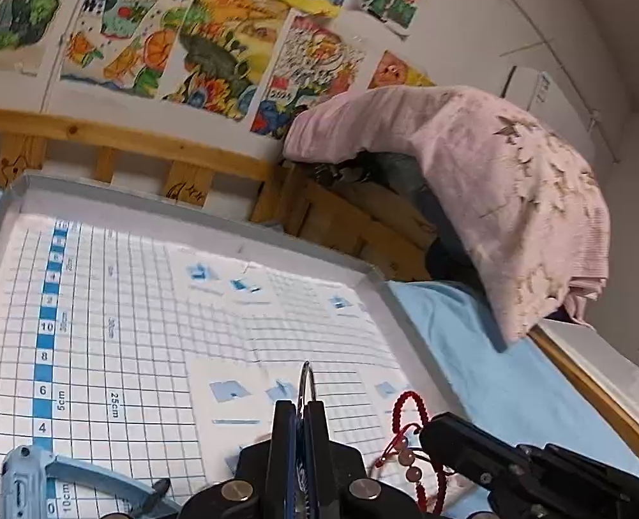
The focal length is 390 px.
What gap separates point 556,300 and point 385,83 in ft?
3.09

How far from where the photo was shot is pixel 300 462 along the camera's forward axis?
0.10 meters

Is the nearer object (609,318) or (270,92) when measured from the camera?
(270,92)

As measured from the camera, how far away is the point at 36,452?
0.340 feet

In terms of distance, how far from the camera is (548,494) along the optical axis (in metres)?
0.12

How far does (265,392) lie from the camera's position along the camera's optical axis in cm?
24.0

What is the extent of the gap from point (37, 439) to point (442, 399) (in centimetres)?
31.2

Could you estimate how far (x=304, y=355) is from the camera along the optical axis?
28.9 centimetres

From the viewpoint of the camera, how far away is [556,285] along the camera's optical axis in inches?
20.05

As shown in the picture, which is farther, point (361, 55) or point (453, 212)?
point (361, 55)

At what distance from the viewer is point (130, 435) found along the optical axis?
16.2 centimetres

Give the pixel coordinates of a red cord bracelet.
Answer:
[409, 452]

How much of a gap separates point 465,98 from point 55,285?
0.67m

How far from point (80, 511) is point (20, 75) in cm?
101.2

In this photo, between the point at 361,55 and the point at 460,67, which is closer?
the point at 361,55

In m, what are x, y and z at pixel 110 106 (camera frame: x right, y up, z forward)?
(-0.512, 0.403, 0.840)

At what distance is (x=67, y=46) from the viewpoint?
707mm

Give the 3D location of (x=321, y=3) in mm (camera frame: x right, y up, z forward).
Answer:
(17, 745, 963)
